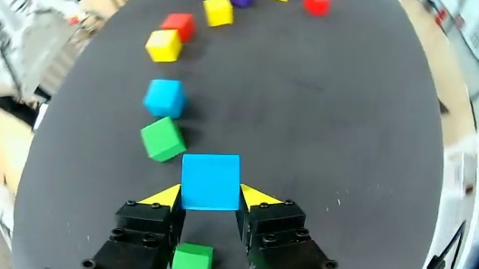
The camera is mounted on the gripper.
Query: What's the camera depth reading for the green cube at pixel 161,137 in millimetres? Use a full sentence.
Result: Looking through the camera, the green cube at pixel 161,137 is about 167mm away.
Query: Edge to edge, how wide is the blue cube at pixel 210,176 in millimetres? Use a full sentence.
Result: The breadth of the blue cube at pixel 210,176 is about 29mm.
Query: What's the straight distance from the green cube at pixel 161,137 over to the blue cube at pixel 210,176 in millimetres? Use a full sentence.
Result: Measured point to point, the green cube at pixel 161,137 and the blue cube at pixel 210,176 are 87mm apart.
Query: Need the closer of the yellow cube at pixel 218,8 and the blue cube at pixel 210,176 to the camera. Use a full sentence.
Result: The yellow cube at pixel 218,8 and the blue cube at pixel 210,176 differ in depth, and the closer of them is the blue cube.
